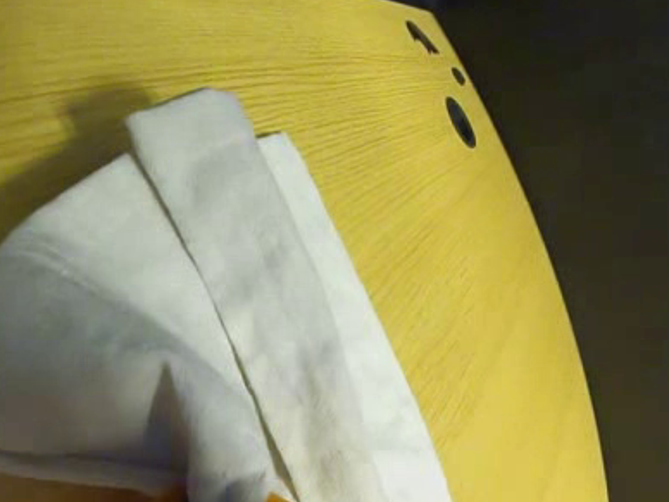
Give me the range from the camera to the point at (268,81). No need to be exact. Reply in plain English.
I'd say 227 mm.
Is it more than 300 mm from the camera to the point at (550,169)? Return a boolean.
True
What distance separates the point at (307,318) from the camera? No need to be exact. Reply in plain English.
The point at (307,318) sits about 182 mm away.
